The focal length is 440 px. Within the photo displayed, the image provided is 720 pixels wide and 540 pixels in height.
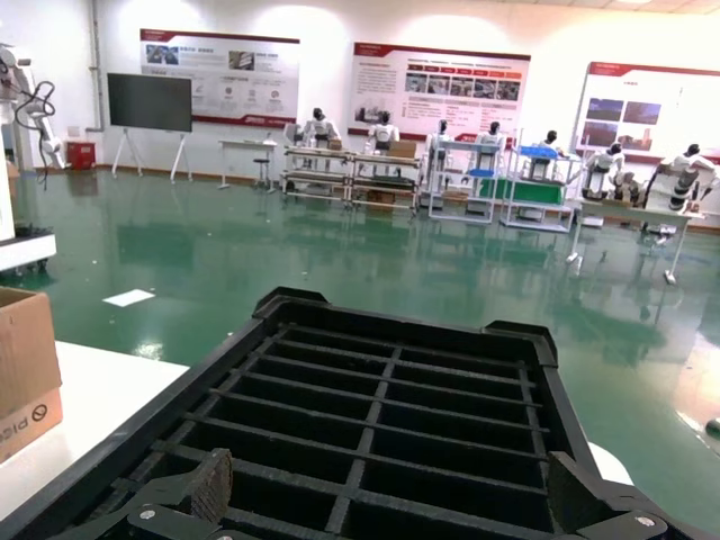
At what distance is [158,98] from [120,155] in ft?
3.669

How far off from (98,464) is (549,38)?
646.0 centimetres

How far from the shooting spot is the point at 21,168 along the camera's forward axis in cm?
517.5

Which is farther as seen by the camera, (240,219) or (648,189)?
(240,219)

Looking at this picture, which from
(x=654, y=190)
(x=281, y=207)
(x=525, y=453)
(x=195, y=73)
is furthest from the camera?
(x=195, y=73)

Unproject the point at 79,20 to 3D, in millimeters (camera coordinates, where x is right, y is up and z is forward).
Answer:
(-3884, 3463, 5981)

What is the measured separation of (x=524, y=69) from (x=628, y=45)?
1.197 metres

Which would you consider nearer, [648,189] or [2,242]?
[2,242]

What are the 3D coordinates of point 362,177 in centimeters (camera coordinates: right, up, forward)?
(0.6, 127.3, 587.0)

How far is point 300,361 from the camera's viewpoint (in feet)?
1.623

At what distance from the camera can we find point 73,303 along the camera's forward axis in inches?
101.60

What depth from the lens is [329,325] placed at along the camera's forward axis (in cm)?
54.3

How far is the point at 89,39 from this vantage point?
6143 mm

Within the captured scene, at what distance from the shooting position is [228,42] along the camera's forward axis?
20.120ft

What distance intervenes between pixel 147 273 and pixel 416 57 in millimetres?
4473

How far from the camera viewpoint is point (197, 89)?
20.641 ft

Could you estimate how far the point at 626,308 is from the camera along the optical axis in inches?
129.14

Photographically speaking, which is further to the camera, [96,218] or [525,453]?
[96,218]

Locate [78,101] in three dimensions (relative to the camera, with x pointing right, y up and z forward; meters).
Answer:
(-3.974, 2.395, 6.095)

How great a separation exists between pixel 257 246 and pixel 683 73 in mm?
5320

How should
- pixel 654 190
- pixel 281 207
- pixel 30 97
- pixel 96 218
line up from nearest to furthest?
pixel 30 97, pixel 654 190, pixel 96 218, pixel 281 207

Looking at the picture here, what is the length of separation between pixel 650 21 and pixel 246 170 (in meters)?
5.488

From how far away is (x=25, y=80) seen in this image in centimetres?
258.6
